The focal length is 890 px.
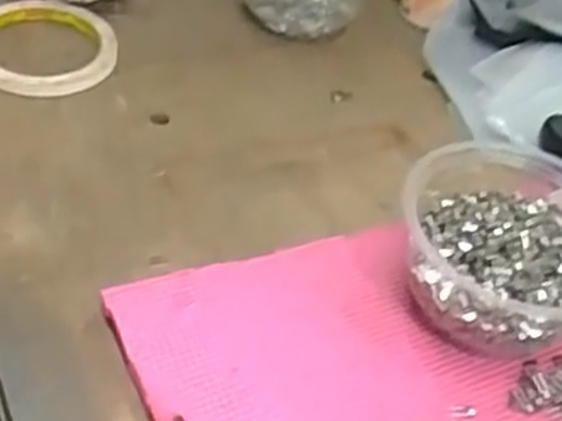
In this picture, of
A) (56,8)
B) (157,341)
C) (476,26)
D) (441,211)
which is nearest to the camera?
(157,341)

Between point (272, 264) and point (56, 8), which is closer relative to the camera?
point (272, 264)

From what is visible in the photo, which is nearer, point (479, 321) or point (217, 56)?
point (479, 321)

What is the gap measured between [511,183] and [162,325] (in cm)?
20.5

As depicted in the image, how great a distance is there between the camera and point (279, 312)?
0.447m

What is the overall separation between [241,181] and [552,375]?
0.206 m

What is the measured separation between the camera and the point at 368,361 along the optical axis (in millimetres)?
436

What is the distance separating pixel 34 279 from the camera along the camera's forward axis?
45.4 centimetres

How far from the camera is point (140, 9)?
25.29 inches

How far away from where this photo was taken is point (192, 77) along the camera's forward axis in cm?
60.1

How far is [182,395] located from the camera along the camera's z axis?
0.405 m

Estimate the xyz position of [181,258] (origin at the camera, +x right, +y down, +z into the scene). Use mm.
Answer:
(-54, 26, 479)

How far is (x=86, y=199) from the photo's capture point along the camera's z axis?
49.4 centimetres

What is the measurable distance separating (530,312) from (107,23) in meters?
0.352

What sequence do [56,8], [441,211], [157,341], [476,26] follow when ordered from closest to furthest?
[157,341] < [441,211] < [56,8] < [476,26]

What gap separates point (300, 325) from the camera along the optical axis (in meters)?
0.441

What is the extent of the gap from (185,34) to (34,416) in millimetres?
317

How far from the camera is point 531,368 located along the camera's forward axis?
17.70 inches

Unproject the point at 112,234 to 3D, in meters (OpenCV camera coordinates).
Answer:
(-0.092, 0.013, 0.481)

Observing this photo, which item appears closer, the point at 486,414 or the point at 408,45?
the point at 486,414

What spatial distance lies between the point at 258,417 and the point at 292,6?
357 millimetres

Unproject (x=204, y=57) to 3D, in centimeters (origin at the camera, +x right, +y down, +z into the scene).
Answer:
(-5.3, -10.6, 61.5)

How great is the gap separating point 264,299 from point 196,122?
15.5 centimetres
